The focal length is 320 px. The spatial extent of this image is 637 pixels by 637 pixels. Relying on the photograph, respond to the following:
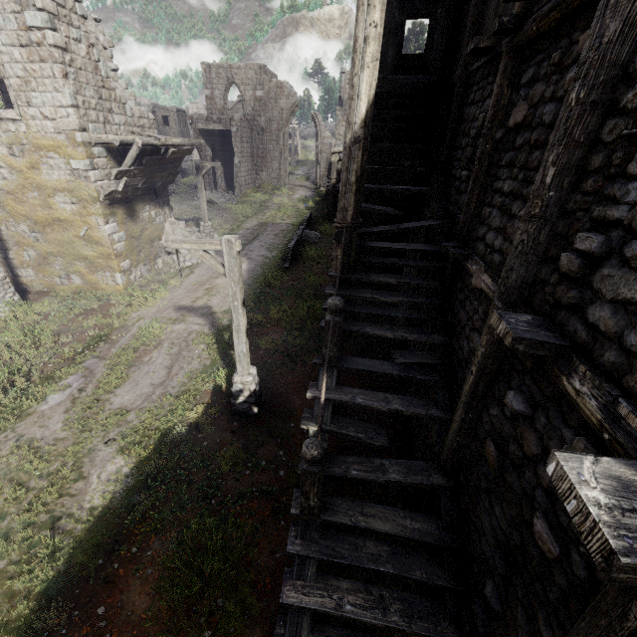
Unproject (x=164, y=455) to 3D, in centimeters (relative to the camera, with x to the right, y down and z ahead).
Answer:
(-362, 322, 750)

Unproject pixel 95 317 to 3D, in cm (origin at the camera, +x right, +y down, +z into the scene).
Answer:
(-901, -6, 1284)

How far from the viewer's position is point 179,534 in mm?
6098

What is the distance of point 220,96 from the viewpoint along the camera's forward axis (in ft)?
103

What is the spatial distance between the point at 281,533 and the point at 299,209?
25.0 metres

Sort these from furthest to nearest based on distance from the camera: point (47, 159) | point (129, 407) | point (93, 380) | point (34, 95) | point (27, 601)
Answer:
point (47, 159) → point (34, 95) → point (93, 380) → point (129, 407) → point (27, 601)

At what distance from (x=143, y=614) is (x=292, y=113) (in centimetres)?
3663

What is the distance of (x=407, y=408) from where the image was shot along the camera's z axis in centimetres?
516

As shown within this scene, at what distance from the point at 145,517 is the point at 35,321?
10925 mm

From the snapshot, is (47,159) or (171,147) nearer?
(47,159)

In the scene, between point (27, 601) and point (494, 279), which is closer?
point (494, 279)

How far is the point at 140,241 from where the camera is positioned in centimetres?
1582

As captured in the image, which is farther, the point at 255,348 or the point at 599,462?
the point at 255,348

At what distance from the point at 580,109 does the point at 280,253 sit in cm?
1731

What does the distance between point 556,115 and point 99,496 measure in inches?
382

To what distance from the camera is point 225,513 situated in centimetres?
646

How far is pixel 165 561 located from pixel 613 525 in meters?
6.25

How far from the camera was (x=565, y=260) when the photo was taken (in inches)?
102

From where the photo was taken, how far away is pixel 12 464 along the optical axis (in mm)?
7109

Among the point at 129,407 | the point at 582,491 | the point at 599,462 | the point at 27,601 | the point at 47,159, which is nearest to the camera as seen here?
the point at 582,491

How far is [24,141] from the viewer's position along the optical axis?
1198 cm

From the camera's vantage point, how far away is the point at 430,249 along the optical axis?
6277 millimetres

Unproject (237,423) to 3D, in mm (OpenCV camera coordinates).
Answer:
(-2171, 2810, 8523)
